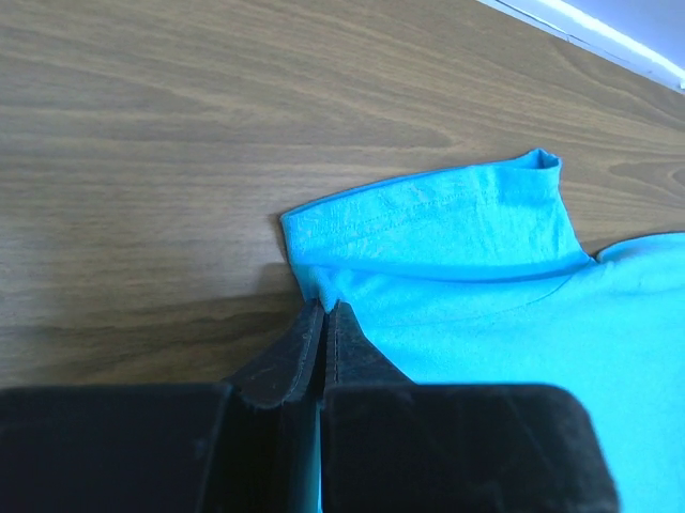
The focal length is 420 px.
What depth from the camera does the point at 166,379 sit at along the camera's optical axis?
138mm

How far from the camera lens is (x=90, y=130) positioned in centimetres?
12.4

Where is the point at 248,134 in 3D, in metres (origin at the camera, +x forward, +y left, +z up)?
(0.149, 0.035, 0.046)

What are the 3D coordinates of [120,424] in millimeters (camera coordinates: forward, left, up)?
(32, 17, -12)

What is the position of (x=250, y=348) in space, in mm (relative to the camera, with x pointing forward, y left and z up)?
(154, 35, -32)

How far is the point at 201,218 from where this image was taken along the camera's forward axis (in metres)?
0.142

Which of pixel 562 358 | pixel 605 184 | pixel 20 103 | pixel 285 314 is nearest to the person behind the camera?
pixel 20 103

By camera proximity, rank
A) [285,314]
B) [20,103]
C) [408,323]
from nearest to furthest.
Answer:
[20,103], [285,314], [408,323]

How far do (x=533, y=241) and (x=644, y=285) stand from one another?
0.428 feet

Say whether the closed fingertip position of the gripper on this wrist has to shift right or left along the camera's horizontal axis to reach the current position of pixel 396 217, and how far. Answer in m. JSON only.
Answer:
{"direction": "right", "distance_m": 0.028}

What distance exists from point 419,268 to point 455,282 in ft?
0.076

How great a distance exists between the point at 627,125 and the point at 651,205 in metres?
0.067

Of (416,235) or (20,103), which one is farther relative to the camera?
(416,235)

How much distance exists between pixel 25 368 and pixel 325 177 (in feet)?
0.380

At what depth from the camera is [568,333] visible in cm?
25.1

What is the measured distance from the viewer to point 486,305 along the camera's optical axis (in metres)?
0.209

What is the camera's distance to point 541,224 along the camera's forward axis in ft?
0.755

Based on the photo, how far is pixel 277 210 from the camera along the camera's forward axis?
156mm

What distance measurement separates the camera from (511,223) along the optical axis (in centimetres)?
21.9

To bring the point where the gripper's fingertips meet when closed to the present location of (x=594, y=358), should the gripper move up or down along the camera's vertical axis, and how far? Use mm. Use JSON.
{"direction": "down", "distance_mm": 46}

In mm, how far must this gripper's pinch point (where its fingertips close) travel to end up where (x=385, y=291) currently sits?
37

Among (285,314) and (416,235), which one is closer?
(285,314)

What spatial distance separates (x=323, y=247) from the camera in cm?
16.4

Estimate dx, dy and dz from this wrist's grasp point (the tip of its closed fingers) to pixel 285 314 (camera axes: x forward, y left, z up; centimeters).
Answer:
(1.1, 1.7, -0.4)

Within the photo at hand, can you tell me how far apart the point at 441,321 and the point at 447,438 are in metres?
0.170

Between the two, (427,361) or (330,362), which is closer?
(330,362)

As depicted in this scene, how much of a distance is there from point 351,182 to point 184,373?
0.316 feet
